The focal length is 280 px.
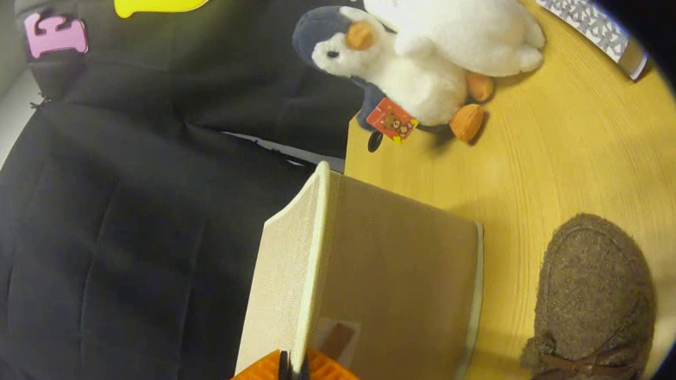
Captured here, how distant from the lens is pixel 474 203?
292 mm

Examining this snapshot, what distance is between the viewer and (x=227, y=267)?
0.814m

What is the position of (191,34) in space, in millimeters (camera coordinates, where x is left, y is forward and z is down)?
(345, 562, -490)

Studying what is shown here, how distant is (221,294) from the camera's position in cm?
77.4

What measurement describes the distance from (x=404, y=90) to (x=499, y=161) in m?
0.134

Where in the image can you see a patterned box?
[583,17]

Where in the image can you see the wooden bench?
(561, 164)

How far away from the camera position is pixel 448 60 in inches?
10.32

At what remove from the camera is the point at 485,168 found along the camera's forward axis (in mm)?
290

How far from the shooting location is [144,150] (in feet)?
2.715

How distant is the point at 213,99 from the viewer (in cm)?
80.8

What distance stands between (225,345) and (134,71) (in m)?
1.074

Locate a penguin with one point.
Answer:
(397, 69)

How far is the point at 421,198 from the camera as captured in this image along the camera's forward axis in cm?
39.2

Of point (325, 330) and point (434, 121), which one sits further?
point (434, 121)

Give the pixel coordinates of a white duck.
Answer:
(458, 17)

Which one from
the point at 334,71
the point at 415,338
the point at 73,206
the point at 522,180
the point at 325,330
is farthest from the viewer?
the point at 73,206

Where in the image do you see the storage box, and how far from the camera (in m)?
(406,293), 0.183 m

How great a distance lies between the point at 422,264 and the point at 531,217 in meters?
0.122

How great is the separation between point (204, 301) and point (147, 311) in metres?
0.201

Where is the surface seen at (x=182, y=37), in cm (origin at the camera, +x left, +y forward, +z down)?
(37.7, 56.7, -49.4)

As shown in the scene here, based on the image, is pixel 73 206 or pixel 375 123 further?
pixel 73 206
